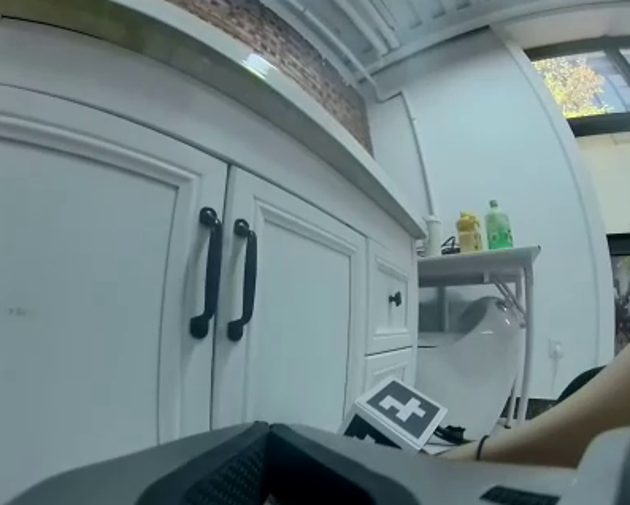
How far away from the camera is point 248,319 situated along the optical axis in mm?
212

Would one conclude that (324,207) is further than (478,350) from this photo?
No

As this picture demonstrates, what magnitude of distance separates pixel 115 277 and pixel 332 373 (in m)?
0.317

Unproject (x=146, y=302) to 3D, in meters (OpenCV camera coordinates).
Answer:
(-0.137, 0.037, 0.163)

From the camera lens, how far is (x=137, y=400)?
0.134 m

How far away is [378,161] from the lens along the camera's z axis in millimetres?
2070

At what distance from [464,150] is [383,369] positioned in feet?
5.970

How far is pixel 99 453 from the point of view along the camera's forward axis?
0.095 m

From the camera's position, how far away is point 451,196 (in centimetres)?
164.3

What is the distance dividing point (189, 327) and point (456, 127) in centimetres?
222.0

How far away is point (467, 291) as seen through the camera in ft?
4.414

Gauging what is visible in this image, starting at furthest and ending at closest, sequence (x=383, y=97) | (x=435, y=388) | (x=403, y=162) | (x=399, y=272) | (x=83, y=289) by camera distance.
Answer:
(x=383, y=97) > (x=403, y=162) > (x=435, y=388) > (x=399, y=272) > (x=83, y=289)

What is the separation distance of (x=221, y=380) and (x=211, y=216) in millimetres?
162

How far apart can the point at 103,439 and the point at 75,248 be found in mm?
154

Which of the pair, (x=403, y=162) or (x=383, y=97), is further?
(x=383, y=97)

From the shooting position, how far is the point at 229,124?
0.266 metres

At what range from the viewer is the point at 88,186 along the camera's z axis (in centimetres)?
14.1

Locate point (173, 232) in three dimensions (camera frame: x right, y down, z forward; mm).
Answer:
(-125, -22, 194)

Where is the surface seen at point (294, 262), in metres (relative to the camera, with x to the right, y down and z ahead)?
(-0.027, 0.013, 0.314)

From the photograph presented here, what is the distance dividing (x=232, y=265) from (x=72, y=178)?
16.4cm

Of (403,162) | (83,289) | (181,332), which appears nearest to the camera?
(83,289)

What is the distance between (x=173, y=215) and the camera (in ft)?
0.650

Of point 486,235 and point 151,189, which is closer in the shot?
point 151,189
